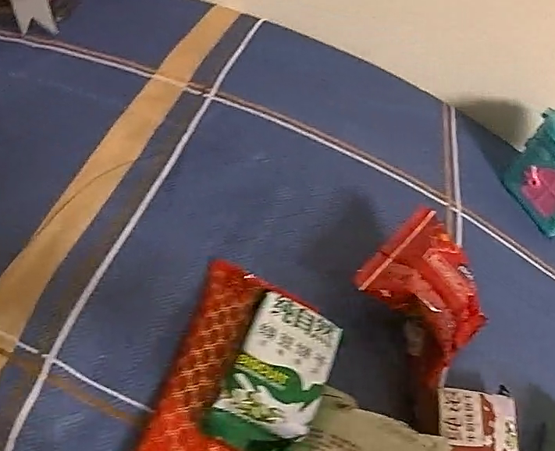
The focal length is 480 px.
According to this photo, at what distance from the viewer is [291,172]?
1.050 ft

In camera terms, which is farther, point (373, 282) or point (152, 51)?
point (152, 51)

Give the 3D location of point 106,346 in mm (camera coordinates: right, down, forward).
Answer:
(-80, 56, 211)

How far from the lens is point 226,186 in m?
0.294

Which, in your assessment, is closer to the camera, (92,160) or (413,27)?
(92,160)

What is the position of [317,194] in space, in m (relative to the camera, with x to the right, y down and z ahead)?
(0.026, -0.021, 0.315)

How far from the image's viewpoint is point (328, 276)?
0.278 metres

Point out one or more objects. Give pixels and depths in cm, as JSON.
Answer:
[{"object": "red-and-green packet", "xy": [241, 385], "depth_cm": 18.4}, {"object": "red pouch", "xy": [425, 283], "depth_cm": 24.3}, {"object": "red-white bar", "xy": [477, 427], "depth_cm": 22.9}]

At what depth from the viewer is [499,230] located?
370 millimetres

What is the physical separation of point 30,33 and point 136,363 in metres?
0.299

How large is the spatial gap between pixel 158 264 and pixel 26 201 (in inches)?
3.33

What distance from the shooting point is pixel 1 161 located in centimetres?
25.7

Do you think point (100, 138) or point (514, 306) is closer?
point (100, 138)

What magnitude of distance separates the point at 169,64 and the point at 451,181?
23.8cm

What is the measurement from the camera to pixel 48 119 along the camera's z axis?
11.31 inches

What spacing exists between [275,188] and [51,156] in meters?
0.140

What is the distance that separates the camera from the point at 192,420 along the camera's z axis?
0.195m

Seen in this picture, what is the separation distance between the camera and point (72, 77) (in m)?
0.320
